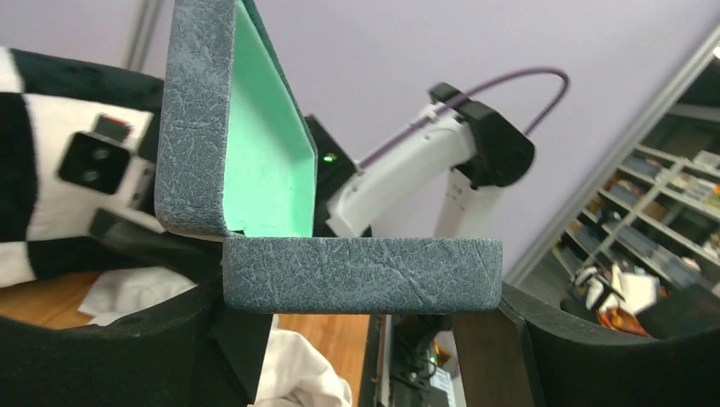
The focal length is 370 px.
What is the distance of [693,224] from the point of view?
391.8 centimetres

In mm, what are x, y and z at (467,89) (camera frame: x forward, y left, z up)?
(783, -216, 252)

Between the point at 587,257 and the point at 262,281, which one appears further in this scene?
the point at 587,257

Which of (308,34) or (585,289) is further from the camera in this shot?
(585,289)

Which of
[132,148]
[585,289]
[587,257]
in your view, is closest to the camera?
[132,148]

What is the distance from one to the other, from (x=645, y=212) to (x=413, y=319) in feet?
16.49

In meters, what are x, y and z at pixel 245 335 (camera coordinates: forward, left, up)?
(0.104, 0.034, -0.036)

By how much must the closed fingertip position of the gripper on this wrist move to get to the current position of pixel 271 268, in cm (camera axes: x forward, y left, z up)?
(-7.2, 1.9, 0.6)

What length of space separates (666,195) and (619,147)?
181.83 inches

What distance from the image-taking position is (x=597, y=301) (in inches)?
119.40

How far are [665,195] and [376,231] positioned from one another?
489.4 centimetres

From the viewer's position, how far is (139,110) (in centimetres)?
42.6

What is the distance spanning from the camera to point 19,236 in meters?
0.34

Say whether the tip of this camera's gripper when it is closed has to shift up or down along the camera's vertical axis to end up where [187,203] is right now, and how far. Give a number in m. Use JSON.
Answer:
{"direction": "up", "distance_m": 0.019}

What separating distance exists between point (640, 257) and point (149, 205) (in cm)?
503.8

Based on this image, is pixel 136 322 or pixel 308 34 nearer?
pixel 136 322

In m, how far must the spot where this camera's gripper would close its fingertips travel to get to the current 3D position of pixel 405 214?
0.76

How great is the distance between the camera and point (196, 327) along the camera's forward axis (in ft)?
0.24

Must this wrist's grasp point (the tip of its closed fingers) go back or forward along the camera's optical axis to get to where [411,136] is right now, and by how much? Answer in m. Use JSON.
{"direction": "forward", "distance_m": 0.238}

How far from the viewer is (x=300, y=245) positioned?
0.08 meters

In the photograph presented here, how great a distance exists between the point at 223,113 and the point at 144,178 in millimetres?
234

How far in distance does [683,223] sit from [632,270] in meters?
0.89

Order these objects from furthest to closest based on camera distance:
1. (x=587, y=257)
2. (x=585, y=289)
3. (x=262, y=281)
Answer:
(x=587, y=257)
(x=585, y=289)
(x=262, y=281)

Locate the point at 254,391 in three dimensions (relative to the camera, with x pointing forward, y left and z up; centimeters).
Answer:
(11.2, 3.5, -5.7)

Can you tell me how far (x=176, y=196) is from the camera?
0.268 ft

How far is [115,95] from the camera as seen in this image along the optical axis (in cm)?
42.1

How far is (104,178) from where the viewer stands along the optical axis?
279 millimetres
